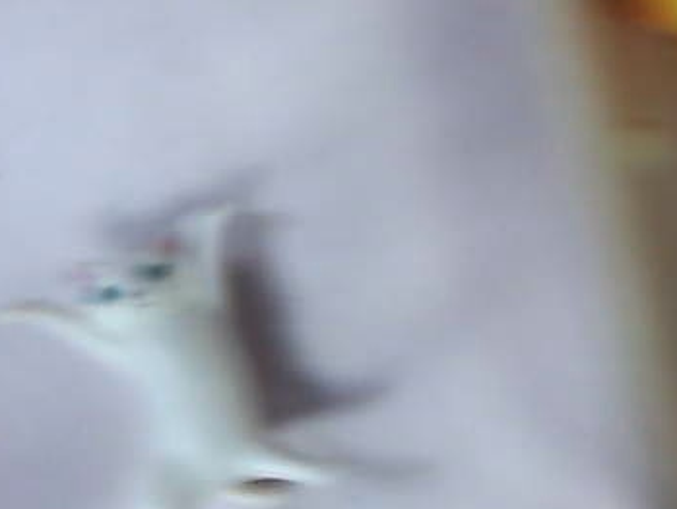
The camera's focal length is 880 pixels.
What's the camera depth reading for pixel (26, 486)? Write numbers in words.

Eighteen centimetres

Camera distance of pixel (39, 370)? Write numbers in words.

Eighteen centimetres

Looking at this photo, what's the depth of pixel (130, 63)? Write numbers in words.

Eighteen centimetres

Distance of pixel (328, 61) from the lens? Write numbers in words.

Seventeen centimetres

dist pixel (328, 61) to pixel (315, 311)? Write numbers in words.

Five centimetres

